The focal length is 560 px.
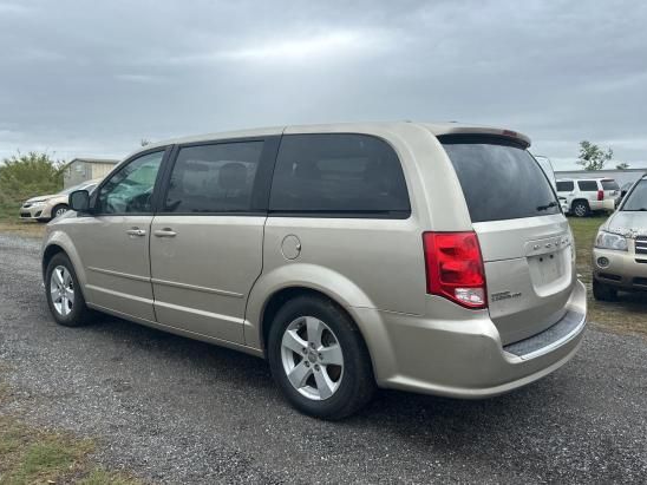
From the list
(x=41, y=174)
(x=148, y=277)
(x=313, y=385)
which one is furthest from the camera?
(x=41, y=174)

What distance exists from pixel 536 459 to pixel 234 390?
1.98m

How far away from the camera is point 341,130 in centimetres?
350

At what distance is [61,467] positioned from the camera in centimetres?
283

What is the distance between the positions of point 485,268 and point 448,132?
86cm

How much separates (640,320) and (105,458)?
5.49 m

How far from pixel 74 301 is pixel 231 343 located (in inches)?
85.9

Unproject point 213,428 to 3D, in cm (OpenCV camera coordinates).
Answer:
(-65, 110, 330)

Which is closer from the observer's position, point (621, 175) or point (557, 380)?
point (557, 380)

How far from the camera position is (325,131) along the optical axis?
3570mm

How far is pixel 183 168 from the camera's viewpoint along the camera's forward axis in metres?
4.31

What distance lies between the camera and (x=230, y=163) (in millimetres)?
3972

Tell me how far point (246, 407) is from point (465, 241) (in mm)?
1776

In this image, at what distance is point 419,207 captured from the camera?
300cm

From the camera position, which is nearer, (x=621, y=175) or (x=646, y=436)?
(x=646, y=436)

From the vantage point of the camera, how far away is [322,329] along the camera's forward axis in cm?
337

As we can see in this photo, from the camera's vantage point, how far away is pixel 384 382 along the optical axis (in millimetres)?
3134

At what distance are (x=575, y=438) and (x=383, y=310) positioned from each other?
1.37 metres

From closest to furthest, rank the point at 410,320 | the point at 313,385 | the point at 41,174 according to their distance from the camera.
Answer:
the point at 410,320
the point at 313,385
the point at 41,174

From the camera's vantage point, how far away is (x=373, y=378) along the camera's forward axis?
10.6ft

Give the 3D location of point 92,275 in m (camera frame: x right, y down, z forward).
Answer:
(-2.06, 0.29, 4.99)

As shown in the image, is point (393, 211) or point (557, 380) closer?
point (393, 211)

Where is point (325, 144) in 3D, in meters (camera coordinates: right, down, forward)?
(0.01, -0.62, 3.54)
